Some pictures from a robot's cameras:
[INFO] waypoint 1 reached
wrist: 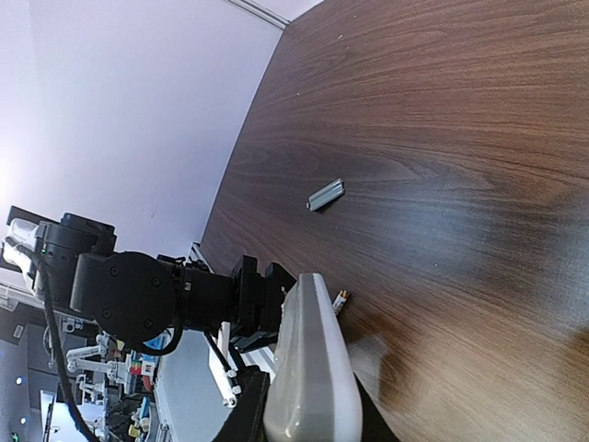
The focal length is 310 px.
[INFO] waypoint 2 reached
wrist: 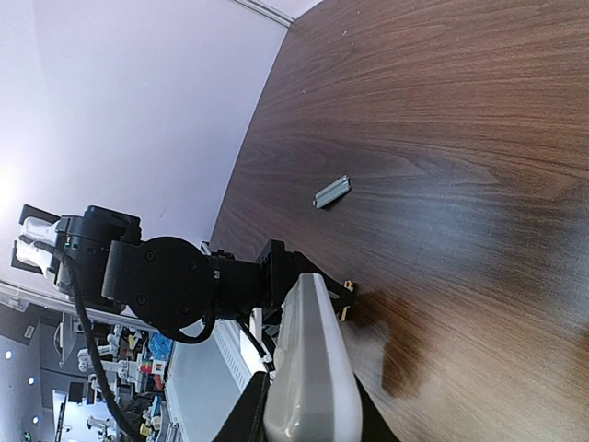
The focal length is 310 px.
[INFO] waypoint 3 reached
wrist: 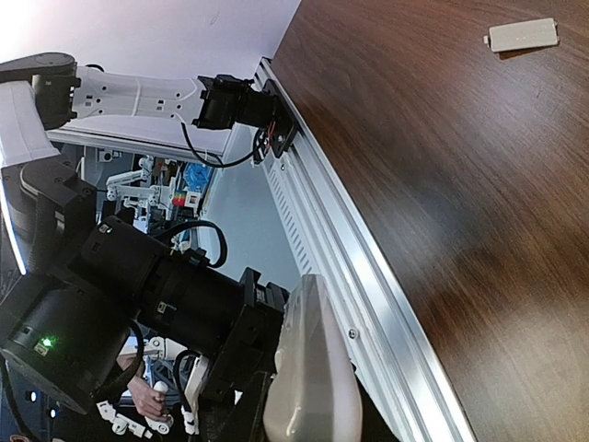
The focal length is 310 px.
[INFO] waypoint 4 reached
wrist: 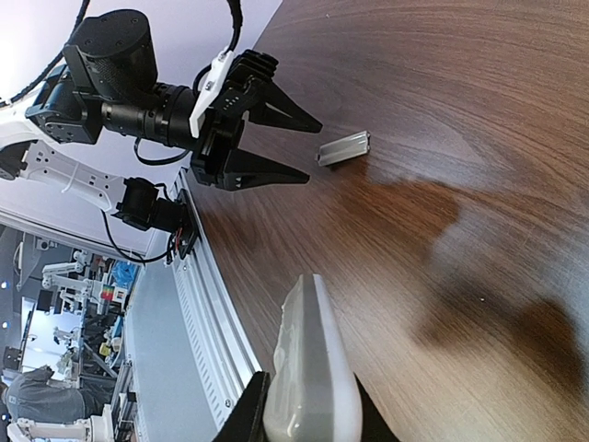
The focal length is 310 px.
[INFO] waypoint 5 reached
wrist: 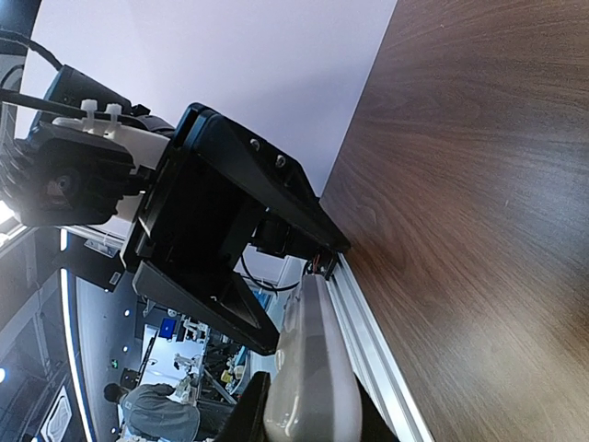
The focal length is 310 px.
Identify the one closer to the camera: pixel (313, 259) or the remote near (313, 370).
The remote near (313, 370) is closest.
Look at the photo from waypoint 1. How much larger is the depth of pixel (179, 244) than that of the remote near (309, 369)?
Roughly 78.1 cm.
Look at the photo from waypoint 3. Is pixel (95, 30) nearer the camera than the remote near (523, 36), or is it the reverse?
The remote near (523, 36), I think.
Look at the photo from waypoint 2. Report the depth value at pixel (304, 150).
50.3 cm or so.
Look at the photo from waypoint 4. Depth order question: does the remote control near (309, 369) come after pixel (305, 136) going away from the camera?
nope
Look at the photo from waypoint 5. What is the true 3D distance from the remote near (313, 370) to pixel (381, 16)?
Estimated: 81.9 cm.
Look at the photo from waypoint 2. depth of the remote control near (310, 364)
Depth: 6.7 cm.
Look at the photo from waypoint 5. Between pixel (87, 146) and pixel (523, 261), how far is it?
I get 26.8 cm.
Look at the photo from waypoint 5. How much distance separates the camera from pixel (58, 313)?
Roughly 331.9 cm from the viewpoint.
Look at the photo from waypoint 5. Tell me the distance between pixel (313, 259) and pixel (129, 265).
About 48.0 cm, straight-line.
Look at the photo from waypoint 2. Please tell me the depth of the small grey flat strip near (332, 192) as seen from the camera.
Close to 39.6 cm.
